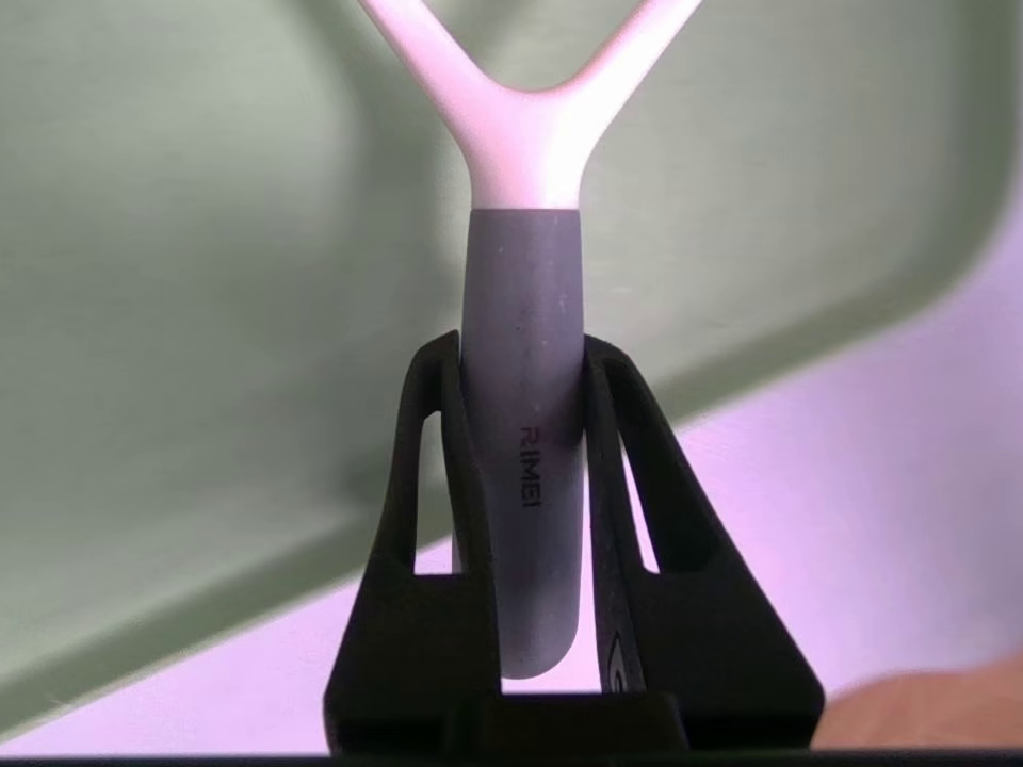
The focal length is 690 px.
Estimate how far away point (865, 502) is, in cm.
21.0
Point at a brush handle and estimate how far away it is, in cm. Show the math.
Pixel: (523, 270)
Opposite edges: (522, 210), (522, 678)
Span in the image = 678 - 210 = 468 px
Actual span ~ 8.1 cm
Distance = focal length * actual span / span in the image = 690 * 8.1 / 468 = 11.9 cm
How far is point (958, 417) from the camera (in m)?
0.207
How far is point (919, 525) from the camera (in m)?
0.220
